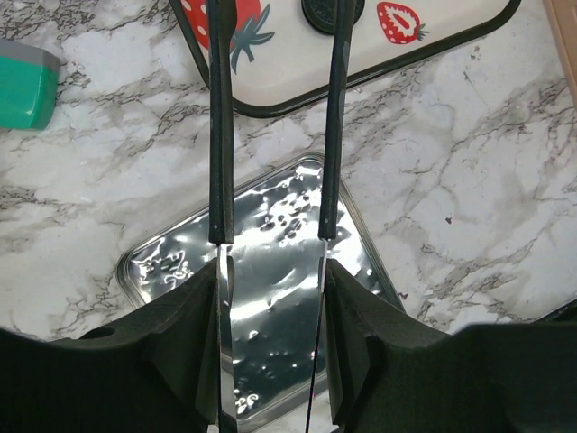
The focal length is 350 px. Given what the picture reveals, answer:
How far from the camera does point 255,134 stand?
0.270m

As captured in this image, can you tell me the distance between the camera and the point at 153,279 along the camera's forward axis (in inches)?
10.68

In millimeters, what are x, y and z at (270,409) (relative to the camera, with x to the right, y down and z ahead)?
(-18, 165, 309)

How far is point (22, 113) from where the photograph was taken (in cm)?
22.0

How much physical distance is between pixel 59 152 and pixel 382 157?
0.797ft

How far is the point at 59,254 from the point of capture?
257 millimetres

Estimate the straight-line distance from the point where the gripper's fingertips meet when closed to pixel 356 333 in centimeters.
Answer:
7.6

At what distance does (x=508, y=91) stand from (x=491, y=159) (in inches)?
2.32

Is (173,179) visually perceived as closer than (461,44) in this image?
Yes

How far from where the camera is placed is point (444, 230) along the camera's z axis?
31.4 cm

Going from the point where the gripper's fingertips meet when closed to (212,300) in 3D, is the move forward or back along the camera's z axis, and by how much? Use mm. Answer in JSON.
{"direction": "back", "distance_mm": 36}

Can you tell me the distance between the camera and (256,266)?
285 mm

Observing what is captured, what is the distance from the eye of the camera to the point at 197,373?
0.098 m

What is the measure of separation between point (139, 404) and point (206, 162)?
0.221 meters

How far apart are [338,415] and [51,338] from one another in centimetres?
25.5

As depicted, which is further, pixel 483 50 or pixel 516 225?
pixel 516 225

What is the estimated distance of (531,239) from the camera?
33.3 centimetres

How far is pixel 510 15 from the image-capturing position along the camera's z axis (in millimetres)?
276

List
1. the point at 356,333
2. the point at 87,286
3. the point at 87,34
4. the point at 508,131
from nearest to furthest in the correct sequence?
the point at 356,333, the point at 87,34, the point at 87,286, the point at 508,131

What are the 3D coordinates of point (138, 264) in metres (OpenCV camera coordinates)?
(-0.116, 0.033, 0.267)

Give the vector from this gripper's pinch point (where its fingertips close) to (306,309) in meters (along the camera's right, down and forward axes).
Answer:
(0.020, 0.056, 0.150)

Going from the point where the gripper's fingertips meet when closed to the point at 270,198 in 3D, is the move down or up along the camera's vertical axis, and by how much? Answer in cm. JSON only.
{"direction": "up", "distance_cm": 3.7}

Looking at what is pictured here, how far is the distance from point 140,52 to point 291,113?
0.378 feet

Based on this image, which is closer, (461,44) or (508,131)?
(461,44)

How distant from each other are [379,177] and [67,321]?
269 mm

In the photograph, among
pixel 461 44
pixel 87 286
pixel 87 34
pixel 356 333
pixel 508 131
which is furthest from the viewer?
pixel 508 131

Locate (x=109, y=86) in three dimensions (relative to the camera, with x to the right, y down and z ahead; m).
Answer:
(-0.128, -0.094, 0.246)
